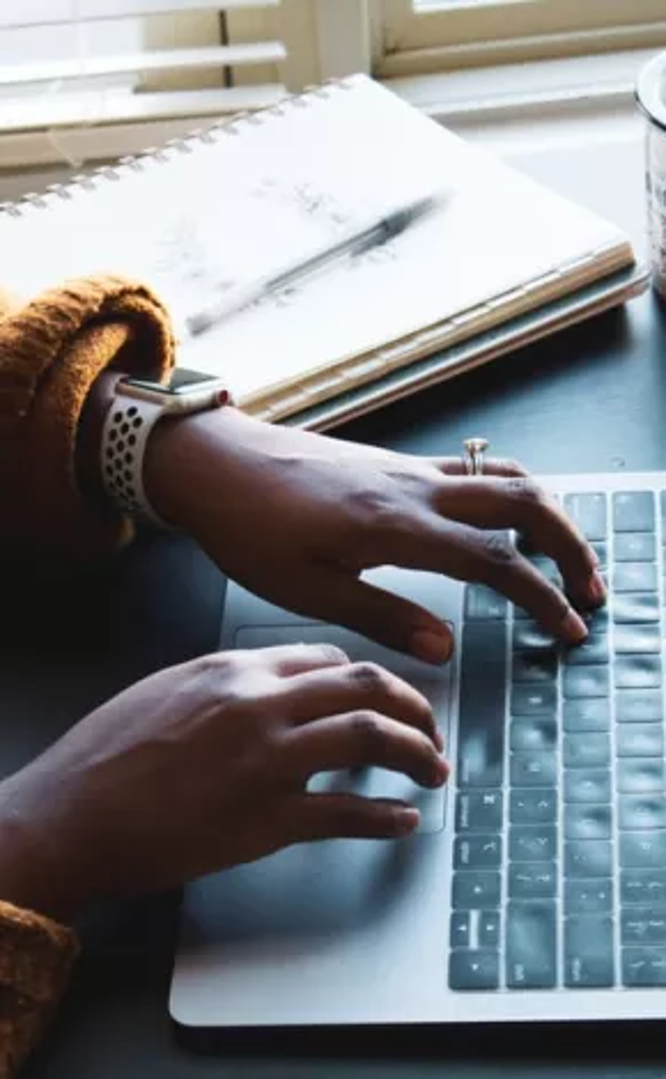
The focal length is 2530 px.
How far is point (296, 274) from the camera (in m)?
1.214
